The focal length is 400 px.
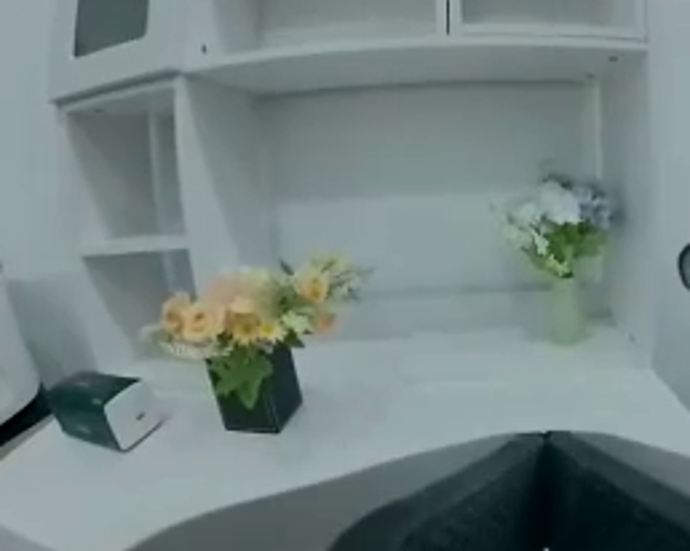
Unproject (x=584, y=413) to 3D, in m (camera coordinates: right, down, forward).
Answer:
(0.305, 0.201, 0.471)

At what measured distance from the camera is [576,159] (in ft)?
2.195

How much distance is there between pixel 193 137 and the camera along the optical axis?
66.3cm

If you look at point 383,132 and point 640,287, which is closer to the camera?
point 640,287

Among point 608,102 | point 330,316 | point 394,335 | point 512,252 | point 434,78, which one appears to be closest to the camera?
point 330,316

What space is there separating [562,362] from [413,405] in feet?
0.847

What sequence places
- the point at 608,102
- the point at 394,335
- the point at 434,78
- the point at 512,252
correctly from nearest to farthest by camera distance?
the point at 608,102 < the point at 434,78 < the point at 512,252 < the point at 394,335

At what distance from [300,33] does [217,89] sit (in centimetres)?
21.5

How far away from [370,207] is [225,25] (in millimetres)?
435

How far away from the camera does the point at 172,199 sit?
945mm

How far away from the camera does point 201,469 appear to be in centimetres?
55.4

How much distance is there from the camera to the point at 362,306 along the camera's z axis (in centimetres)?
87.8

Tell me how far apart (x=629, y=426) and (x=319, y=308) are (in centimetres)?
41.3

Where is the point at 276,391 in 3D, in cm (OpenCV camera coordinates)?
(-9.9, 16.0, 60.1)

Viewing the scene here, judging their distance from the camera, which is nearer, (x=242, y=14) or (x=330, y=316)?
(x=330, y=316)

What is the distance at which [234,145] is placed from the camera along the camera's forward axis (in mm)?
767

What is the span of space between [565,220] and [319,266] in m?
0.348

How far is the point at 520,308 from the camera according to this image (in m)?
0.779

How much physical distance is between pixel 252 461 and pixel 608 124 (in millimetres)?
781

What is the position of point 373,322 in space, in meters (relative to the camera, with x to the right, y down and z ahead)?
(0.056, 0.098, 0.877)

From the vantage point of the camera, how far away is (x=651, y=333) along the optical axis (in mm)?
506

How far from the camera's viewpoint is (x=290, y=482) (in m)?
0.499

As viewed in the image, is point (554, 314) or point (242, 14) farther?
point (242, 14)
